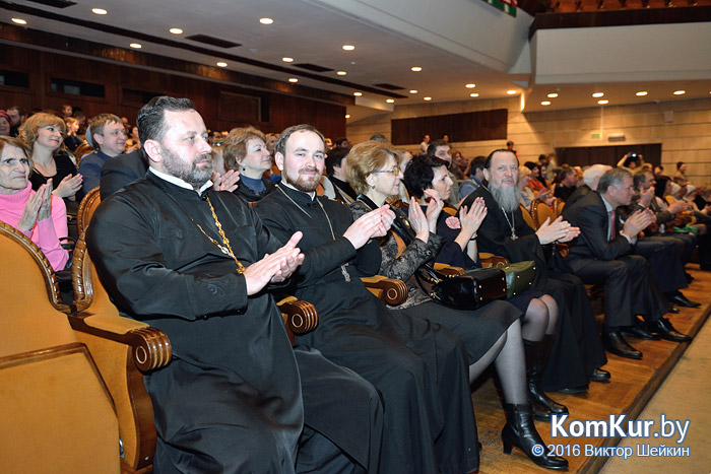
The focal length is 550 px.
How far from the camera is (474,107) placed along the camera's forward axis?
1562 centimetres

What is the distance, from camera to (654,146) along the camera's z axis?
14195mm

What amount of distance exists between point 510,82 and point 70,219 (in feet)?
37.9

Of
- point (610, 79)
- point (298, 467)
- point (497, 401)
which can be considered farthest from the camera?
point (610, 79)

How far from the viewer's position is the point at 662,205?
688 centimetres

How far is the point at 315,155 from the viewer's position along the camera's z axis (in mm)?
2264

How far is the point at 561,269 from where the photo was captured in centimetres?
359

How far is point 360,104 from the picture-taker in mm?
15195

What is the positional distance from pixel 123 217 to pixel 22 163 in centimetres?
145

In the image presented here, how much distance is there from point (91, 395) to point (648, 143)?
15341 mm

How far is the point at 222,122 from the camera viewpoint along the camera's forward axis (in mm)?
12188

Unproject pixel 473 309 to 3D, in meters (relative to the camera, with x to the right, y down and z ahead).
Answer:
(0.52, 0.31, 2.38)

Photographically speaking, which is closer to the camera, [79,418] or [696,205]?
[79,418]

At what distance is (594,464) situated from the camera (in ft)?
7.63

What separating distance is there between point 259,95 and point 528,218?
10075 mm

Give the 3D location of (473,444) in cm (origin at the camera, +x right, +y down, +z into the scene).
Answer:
(44, 78, 205)

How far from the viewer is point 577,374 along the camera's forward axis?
9.72 ft

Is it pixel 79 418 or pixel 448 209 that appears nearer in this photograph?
pixel 79 418

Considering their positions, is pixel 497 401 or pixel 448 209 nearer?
pixel 497 401

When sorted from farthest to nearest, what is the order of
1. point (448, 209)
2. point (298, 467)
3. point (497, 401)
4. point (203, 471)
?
point (448, 209), point (497, 401), point (298, 467), point (203, 471)

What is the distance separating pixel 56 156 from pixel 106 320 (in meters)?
3.17

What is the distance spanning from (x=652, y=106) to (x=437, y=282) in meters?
13.9

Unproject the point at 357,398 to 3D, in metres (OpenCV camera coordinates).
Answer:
(0.00, 0.50, 1.70)
